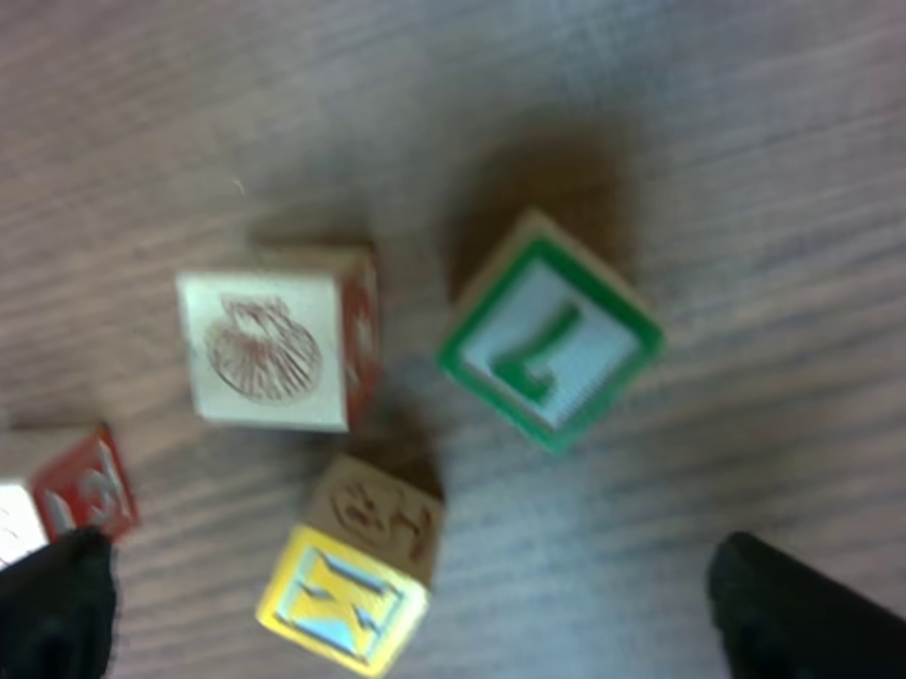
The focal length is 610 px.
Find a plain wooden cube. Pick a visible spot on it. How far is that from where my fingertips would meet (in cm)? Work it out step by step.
Where the fingertips would meet: at (425, 561), depth ≈ 9.5 cm
Plain wooden cube: at (278, 314), depth ≈ 11.2 cm
Ahead = object depth − fingertip depth = 11.2 − 9.5 = 1.7 cm
Right of the fingertips ≈ -2.7 cm
Down from the fingertips ≈ -3.9 cm
Total distance = √(ahead² + right² + down²) = √(1.7² + (-2.7)² + (-3.9)²) = 5.0 cm
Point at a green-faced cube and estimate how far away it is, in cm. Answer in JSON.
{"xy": [555, 336], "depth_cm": 10.4}
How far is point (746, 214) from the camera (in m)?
0.12
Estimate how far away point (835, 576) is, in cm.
14.3
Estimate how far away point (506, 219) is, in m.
0.13
